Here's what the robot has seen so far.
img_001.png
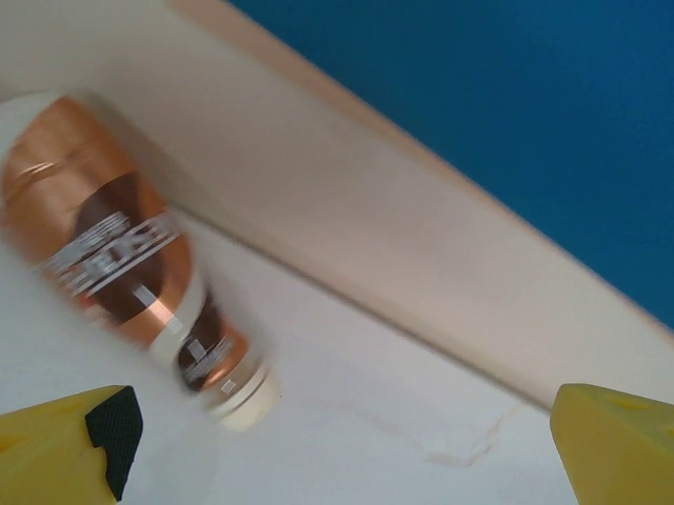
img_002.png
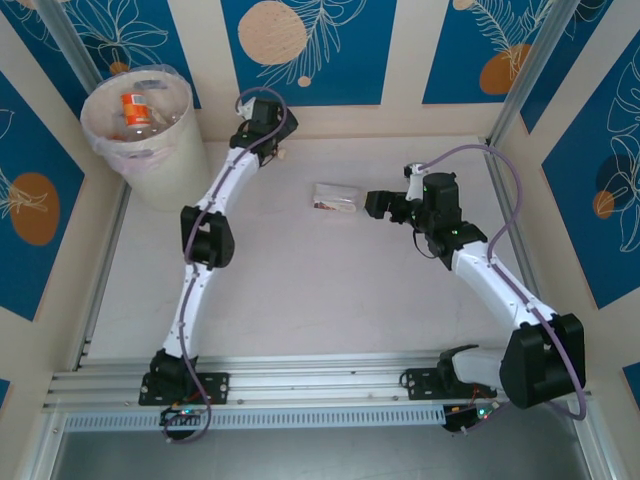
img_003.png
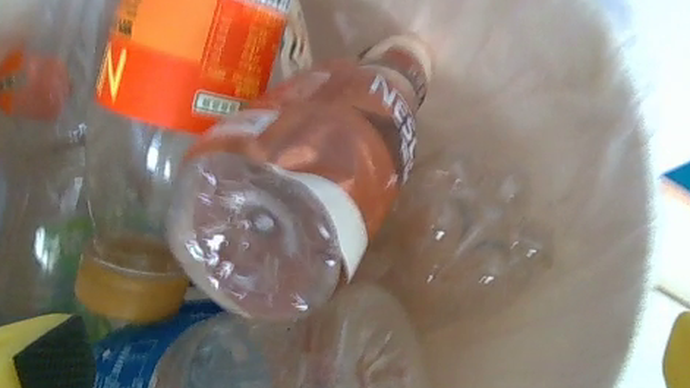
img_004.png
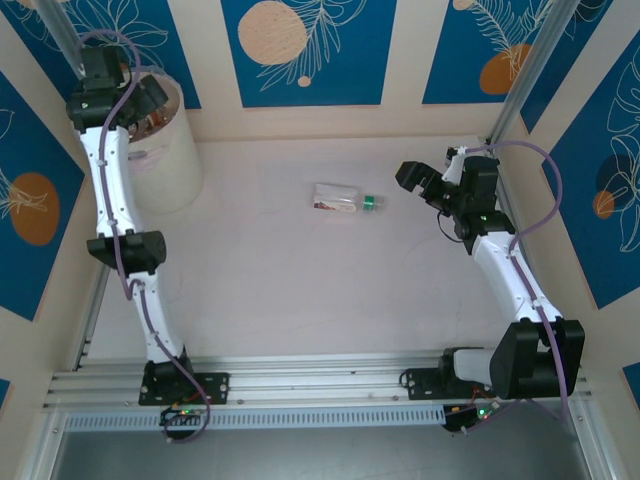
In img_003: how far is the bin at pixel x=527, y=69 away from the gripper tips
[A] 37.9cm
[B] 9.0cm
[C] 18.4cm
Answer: [C]
